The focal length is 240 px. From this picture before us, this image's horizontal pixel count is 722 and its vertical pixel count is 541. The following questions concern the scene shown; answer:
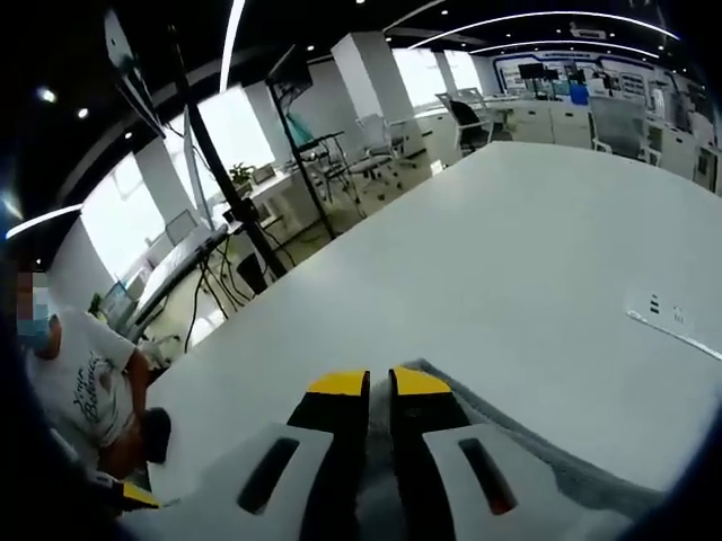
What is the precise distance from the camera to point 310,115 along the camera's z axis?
371.1cm

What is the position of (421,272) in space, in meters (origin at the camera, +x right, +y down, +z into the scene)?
(0.060, 0.011, 0.291)

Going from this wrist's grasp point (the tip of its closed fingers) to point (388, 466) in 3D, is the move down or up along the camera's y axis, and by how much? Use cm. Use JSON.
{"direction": "down", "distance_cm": 9.0}

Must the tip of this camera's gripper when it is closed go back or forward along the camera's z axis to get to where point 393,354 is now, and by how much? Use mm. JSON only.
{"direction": "forward", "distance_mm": 83}

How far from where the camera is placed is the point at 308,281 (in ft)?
1.19

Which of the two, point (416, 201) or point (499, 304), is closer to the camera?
point (499, 304)

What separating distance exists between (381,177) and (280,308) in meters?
3.31

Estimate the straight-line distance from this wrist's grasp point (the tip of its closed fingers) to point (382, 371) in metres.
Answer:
0.08

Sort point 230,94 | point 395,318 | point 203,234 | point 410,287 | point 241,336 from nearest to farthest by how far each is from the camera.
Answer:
1. point 395,318
2. point 410,287
3. point 241,336
4. point 203,234
5. point 230,94

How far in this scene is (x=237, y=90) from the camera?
9.702 feet

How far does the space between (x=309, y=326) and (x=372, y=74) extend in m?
4.26

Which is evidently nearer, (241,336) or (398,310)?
(398,310)

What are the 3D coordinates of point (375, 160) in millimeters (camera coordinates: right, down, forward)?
(27, -1229, 2677)

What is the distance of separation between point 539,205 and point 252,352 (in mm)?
479

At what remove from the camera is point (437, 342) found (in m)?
0.20

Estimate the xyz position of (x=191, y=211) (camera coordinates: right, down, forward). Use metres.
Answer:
(-3.250, -0.933, 3.299)

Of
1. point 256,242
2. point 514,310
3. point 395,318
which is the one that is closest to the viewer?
point 514,310

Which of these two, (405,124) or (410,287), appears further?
(405,124)

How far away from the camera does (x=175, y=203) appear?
121.01 inches

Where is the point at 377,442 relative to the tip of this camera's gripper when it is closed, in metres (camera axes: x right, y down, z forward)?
(-0.008, 0.081, 0.016)

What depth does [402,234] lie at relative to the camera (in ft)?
1.24

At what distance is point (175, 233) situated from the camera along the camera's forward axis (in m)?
2.42

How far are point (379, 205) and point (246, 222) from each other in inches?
82.64

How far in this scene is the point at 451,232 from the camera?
0.34 metres

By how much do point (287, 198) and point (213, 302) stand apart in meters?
1.48

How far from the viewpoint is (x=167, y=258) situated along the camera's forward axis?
0.48 meters

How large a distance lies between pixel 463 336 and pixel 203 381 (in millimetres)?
344
